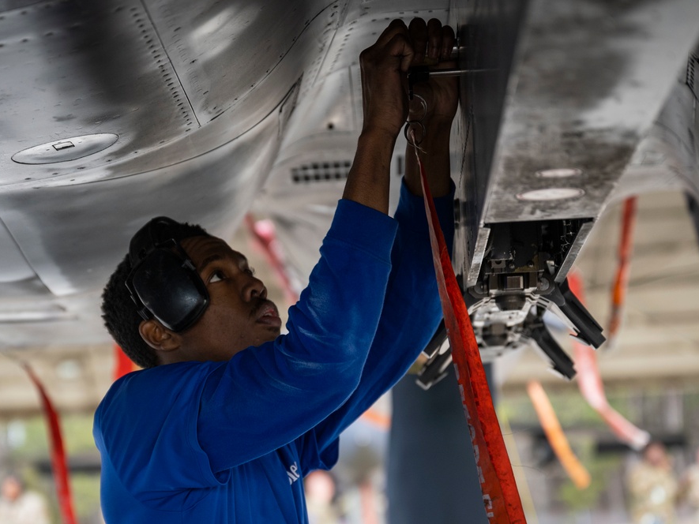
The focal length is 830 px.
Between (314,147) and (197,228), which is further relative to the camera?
(314,147)

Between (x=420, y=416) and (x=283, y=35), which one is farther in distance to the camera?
(x=420, y=416)

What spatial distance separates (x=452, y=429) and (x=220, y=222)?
1277mm

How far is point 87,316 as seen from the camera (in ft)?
10.0

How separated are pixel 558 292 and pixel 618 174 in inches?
19.8

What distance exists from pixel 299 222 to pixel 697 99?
174cm

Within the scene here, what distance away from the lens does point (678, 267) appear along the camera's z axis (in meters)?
8.63

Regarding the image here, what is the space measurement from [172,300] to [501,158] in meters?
0.81

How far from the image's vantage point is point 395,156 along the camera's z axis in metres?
2.47

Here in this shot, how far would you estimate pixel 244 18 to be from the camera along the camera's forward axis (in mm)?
1450

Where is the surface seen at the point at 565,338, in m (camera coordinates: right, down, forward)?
(1.90, 0.68, 7.31)

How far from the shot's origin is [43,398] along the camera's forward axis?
4.25 m

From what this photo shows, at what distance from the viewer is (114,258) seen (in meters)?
2.42

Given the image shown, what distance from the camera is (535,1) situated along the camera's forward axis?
0.82 metres

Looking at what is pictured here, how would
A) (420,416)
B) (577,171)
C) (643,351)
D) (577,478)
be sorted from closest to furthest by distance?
(577,171), (420,416), (577,478), (643,351)

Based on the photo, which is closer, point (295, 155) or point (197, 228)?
point (197, 228)

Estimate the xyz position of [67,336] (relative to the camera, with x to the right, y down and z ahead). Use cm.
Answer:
(-115, 30, 335)

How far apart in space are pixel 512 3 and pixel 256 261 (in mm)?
8516

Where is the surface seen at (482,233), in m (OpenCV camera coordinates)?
(0.21, -0.04, 1.28)

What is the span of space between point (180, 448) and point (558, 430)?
595 centimetres

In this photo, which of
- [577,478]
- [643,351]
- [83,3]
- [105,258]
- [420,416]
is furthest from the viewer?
[643,351]

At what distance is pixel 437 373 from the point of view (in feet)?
6.71

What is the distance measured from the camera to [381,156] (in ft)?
4.60
